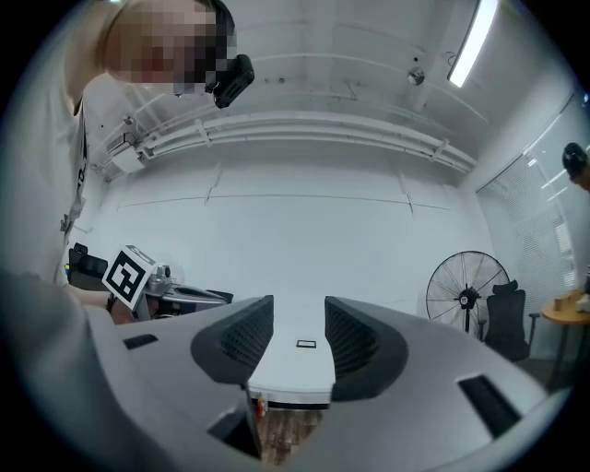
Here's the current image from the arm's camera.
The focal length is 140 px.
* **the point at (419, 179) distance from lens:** 1.56 m
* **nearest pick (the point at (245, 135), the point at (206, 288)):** The point at (206, 288)
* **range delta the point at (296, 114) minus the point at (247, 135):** -0.26 m
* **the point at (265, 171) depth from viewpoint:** 1.65 m
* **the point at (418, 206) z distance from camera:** 1.40 m
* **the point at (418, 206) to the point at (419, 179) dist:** 0.54 m
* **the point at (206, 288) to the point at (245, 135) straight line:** 1.76 m
